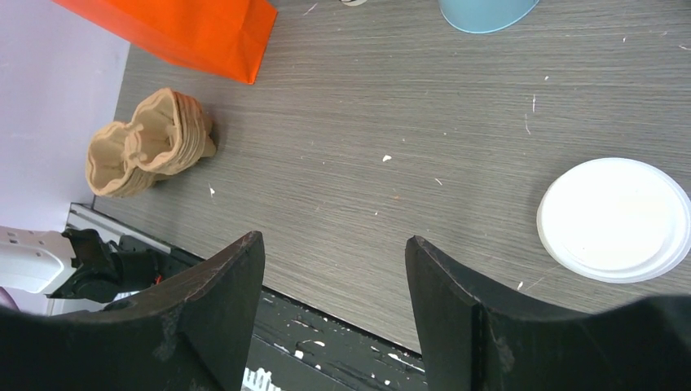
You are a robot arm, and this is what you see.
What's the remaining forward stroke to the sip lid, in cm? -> 7.9 cm
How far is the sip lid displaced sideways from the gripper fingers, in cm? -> 20.7 cm to the right
